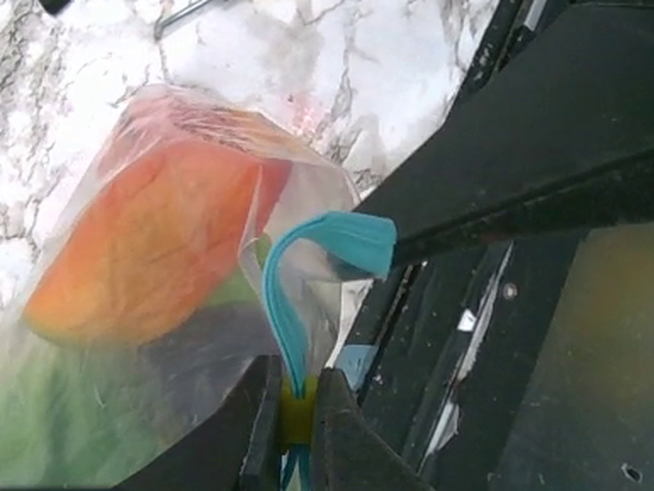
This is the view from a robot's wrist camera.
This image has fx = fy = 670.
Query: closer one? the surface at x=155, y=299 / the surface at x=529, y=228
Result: the surface at x=529, y=228
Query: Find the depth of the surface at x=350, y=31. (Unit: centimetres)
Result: about 46.3 cm
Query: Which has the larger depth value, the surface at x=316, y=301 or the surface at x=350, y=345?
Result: the surface at x=350, y=345
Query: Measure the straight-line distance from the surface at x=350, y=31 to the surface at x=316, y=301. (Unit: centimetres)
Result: about 35.8 cm
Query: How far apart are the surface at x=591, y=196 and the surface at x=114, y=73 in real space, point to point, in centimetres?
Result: about 34.6 cm
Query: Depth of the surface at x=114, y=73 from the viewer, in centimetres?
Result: about 39.5 cm
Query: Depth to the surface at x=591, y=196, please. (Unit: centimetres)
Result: about 10.6 cm
